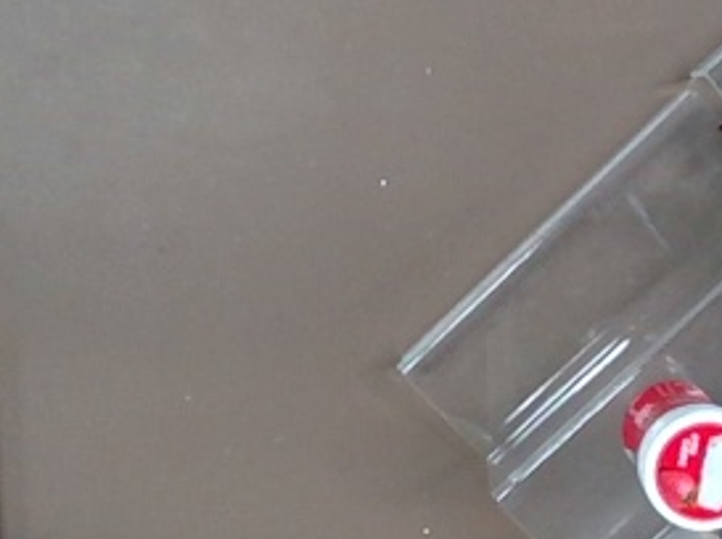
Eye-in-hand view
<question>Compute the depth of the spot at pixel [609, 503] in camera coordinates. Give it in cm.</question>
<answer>Estimated at 58.3 cm.</answer>
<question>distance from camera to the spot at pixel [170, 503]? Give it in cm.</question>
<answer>That's 64.1 cm.</answer>
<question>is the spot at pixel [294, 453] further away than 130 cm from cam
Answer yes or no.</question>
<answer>No.</answer>
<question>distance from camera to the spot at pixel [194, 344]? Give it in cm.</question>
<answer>Roughly 62.9 cm.</answer>
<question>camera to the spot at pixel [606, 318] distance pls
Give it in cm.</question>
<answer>About 58.9 cm from the camera.</answer>
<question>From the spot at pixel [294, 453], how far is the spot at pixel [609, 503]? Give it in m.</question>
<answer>That's roughly 0.187 m.</answer>
